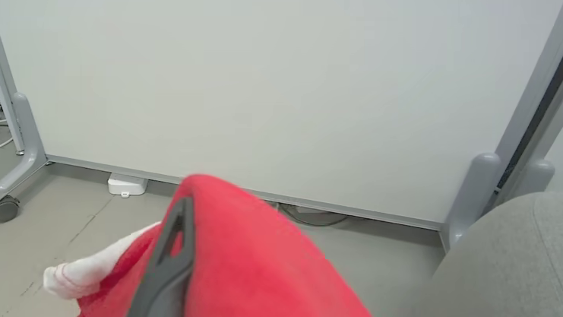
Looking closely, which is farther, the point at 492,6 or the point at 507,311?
the point at 492,6

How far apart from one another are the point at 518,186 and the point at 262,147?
442mm

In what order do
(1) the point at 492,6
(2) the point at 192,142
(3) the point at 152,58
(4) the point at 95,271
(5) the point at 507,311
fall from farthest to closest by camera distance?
(2) the point at 192,142 → (3) the point at 152,58 → (1) the point at 492,6 → (5) the point at 507,311 → (4) the point at 95,271

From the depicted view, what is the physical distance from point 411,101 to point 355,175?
167mm

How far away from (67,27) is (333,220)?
687 millimetres

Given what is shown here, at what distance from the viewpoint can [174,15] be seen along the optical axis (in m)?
0.637

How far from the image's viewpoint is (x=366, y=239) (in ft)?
2.738

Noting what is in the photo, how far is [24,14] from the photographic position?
0.666 meters

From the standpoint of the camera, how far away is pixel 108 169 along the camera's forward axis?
844 millimetres

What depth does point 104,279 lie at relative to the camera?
121mm

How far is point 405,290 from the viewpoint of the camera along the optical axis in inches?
28.59

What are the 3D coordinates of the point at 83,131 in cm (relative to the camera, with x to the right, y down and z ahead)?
(-45.6, -6.6, 79.6)

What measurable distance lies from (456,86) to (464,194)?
20.9 cm

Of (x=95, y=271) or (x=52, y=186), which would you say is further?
(x=52, y=186)

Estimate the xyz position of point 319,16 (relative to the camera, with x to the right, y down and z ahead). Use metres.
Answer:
(0.054, -0.218, 0.613)

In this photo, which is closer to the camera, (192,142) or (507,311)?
(507,311)

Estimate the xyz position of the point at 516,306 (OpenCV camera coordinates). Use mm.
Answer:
(193, 124, 338)

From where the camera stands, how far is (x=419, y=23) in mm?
604

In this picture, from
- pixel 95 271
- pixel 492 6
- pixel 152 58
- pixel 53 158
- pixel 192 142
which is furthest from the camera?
pixel 53 158

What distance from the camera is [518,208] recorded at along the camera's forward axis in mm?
434

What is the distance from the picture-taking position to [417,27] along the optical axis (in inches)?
23.87

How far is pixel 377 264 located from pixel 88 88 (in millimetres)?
698

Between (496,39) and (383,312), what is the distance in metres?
0.462
